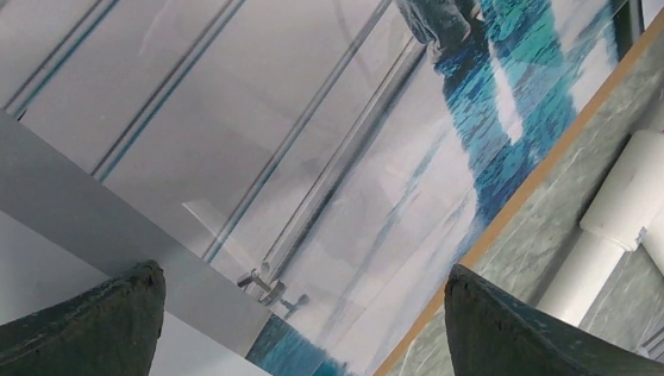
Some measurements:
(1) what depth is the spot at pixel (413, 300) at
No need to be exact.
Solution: 23 cm.
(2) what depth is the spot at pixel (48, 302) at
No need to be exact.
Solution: 14 cm.
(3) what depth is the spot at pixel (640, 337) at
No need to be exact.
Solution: 50 cm.
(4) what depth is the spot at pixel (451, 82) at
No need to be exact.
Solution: 20 cm.
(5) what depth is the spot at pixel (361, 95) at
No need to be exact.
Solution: 17 cm.
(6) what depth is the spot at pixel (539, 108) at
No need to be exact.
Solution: 24 cm.
